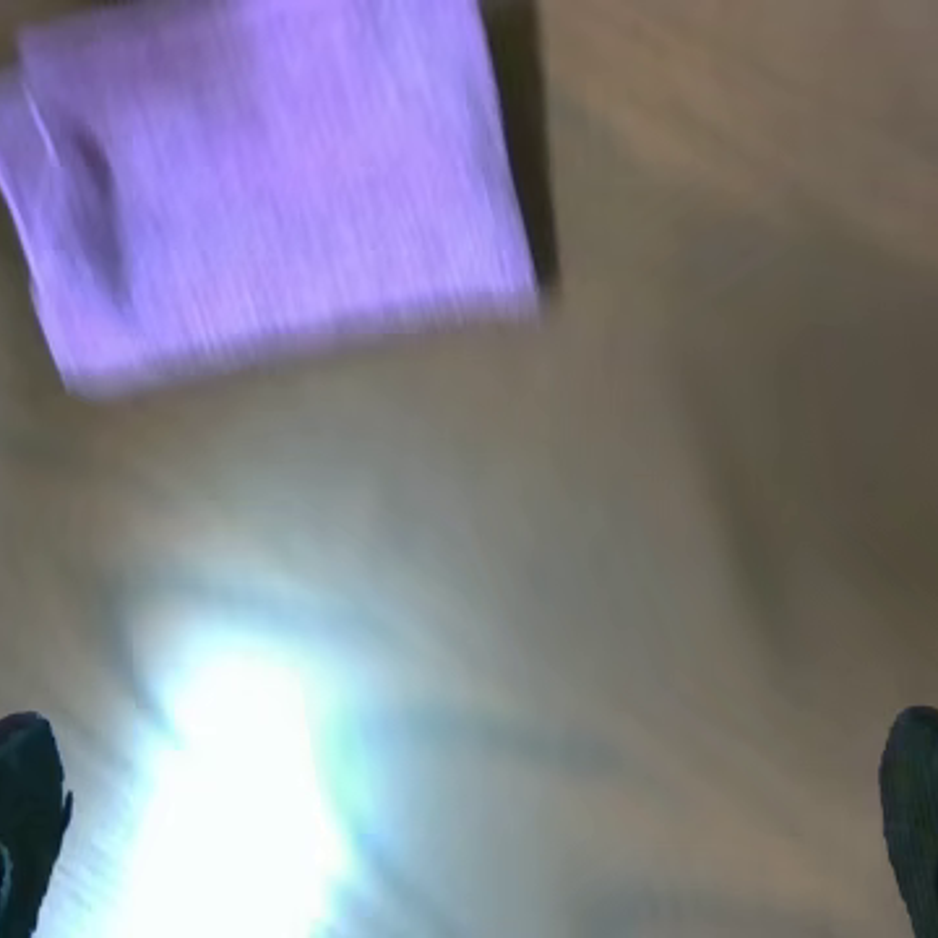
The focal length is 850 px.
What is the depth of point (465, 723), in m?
0.265
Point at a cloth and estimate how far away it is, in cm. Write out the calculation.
Pixel: (243, 147)
Edge pixels: (13, 217), (500, 128)
Size in pixels = √((500 − 13)² + (217 − 128)²) = 495 px
True size ≈ 15.6 cm
Depth = focal length × true size / size in pixels = 850 × 15.6 / 495 = 26.8 cm
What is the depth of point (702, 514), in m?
0.263
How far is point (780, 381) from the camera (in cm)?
26.5
